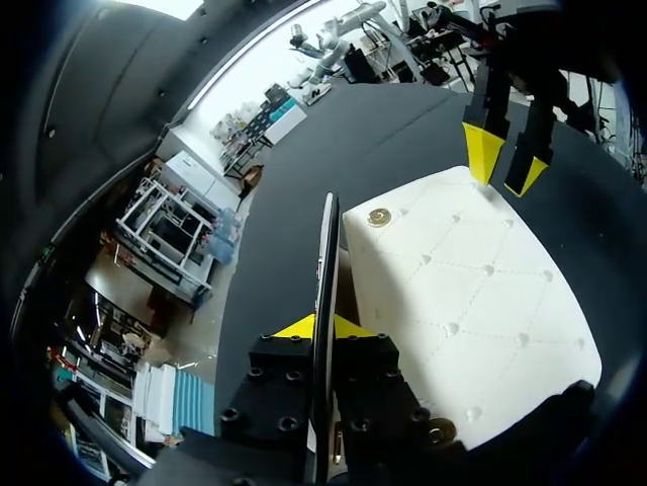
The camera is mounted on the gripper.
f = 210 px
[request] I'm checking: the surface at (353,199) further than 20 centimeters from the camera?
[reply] Yes
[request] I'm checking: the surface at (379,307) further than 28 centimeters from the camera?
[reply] No
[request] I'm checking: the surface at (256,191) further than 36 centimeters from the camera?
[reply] Yes
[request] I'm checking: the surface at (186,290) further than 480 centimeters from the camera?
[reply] No
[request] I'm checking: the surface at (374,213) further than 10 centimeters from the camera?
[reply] Yes
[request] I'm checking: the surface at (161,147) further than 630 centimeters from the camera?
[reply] No
